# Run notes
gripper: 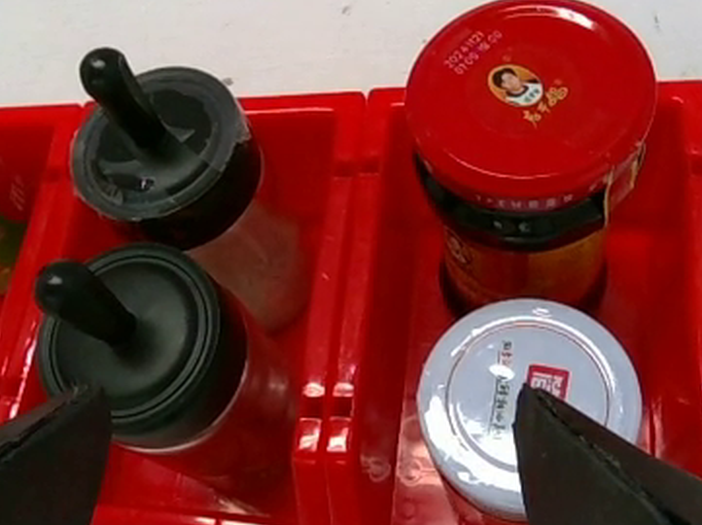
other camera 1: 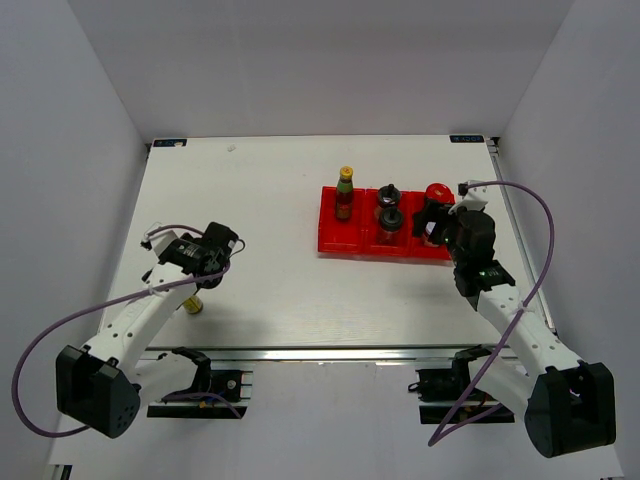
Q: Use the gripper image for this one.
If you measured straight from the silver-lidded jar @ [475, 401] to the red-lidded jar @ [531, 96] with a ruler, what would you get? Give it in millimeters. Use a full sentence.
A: The Euclidean distance from the silver-lidded jar @ [475, 401] to the red-lidded jar @ [531, 96] measures 83 mm.
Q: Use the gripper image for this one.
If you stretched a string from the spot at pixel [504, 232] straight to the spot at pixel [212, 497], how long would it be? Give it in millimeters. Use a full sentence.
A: As the crow flies, the spot at pixel [504, 232] to the spot at pixel [212, 497] is 175 mm.
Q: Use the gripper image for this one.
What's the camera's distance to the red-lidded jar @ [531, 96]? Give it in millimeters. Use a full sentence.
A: The red-lidded jar @ [531, 96] lies at roughly 205 mm from the camera.
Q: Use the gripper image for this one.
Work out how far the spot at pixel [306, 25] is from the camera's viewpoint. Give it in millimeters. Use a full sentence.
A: The image puts the spot at pixel [306, 25] at a depth of 415 mm.
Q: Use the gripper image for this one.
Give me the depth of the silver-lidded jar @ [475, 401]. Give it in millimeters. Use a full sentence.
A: In camera coordinates, the silver-lidded jar @ [475, 401] has a depth of 210 mm.
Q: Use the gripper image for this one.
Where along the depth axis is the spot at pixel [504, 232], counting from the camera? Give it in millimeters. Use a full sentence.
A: The spot at pixel [504, 232] sits 213 mm from the camera.
